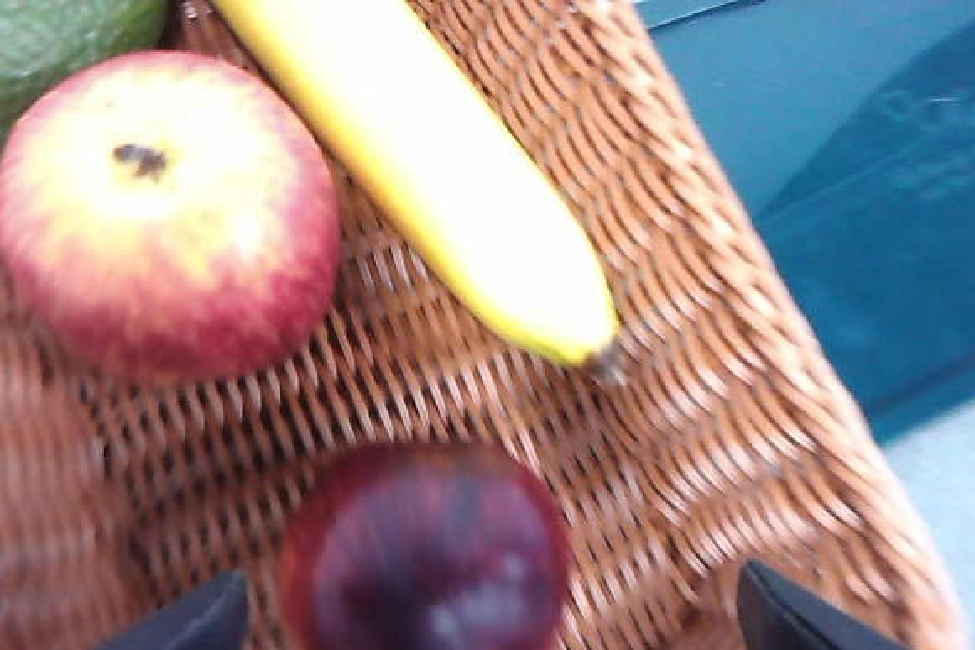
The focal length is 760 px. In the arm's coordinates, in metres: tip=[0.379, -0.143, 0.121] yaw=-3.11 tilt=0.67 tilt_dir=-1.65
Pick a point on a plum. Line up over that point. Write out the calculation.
Plum: at (425, 573)
Where the gripper would land: (491, 596)
Error right in the image ~ -0.012 m
Error up in the image ~ 0.004 m
Image right, in the arm's axes = (cos(yaw), sin(yaw)) = (cos(-3.11), sin(-3.11)) = (-1.000, -0.032)
Image up, in the arm's axes = (-sin(yaw), cos(yaw)) = (0.032, -1.000)
Move = error right * image right + error up * image up = -0.012 * (-1.000, -0.032) + 0.004 * (0.032, -1.000) = (0.012, -0.004) m
Goal = tip + move = (0.379, -0.143) + (0.012, -0.004) = (0.391, -0.147) m
Length of the move = sqrt(0.012**2 + (-0.004)**2) = 0.013 m
Lined up before the move (within 0.02 m)? 0.013 < 0.02, so yes
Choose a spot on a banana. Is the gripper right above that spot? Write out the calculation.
Banana: at (435, 168)
Where the gripper would land: (491, 596)
Error right in the image ~ -0.012 m
Error up in the image ~ 0.102 m
Image right, in the arm's axes = (cos(yaw), sin(yaw)) = (cos(-3.11), sin(-3.11)) = (-1.000, -0.032)
Image up, in the arm's axes = (-sin(yaw), cos(yaw)) = (0.032, -1.000)
Move = error right * image right + error up * image up = -0.012 * (-1.000, -0.032) + 0.102 * (0.032, -1.000) = (0.015, -0.102) m
Goal = tip + move = (0.379, -0.143) + (0.015, -0.102) = (0.394, -0.245) m
Length of the move = sqrt(0.015**2 + (-0.102)**2) = 0.103 m
Lined up (within 0.02 m)? 0.103 >= 0.02, so no
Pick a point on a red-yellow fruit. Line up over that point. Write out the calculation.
Red-yellow fruit: at (166, 209)
Where the gripper would land: (491, 596)
Error right in the image ~ -0.063 m
Error up in the image ~ 0.072 m
Image right, in the arm's axes = (cos(yaw), sin(yaw)) = (cos(-3.11), sin(-3.11)) = (-1.000, -0.032)
Image up, in the arm's axes = (-sin(yaw), cos(yaw)) = (0.032, -1.000)
Move = error right * image right + error up * image up = -0.063 * (-1.000, -0.032) + 0.072 * (0.032, -1.000) = (0.065, -0.070) m
Goal = tip + move = (0.379, -0.143) + (0.065, -0.070) = (0.444, -0.213) m
Length of the move = sqrt(0.065**2 + (-0.070)**2) = 0.096 m
Lined up before the move (within 0.02 m)? 0.096 >= 0.02, so no
